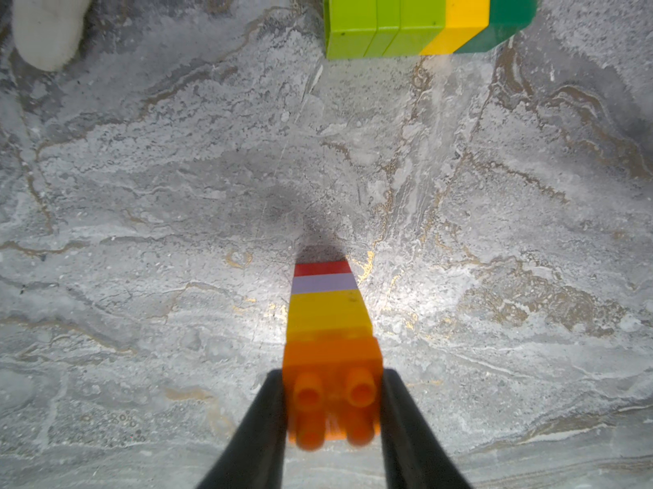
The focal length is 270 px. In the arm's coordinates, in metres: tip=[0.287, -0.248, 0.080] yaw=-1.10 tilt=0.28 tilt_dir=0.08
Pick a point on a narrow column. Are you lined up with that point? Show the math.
Narrow column: pixel (330, 313)
Where the gripper would land: (335, 386)
Gap right in the picture ~ -0.001 m
Gap up in the picture ~ 0.018 m
Picture right, in the arm's axes = (cos(yaw), sin(yaw)) = (cos(-1.10), sin(-1.10)) = (0.454, -0.891)
Picture up, in the arm's axes = (-sin(yaw), cos(yaw)) = (0.891, 0.454)
Move = gap right * picture right + gap up * picture up = -0.001 * (0.454, -0.891) + 0.018 * (0.891, 0.454) = (0.016, 0.009) m
New position = tip + move = (0.287, -0.248) + (0.016, 0.009) = (0.303, -0.239) m
Length of the move = sqrt(0.016**2 + 0.009**2) = 0.018 m
Lined up (within 0.02 m)? 0.018 < 0.02, so yes
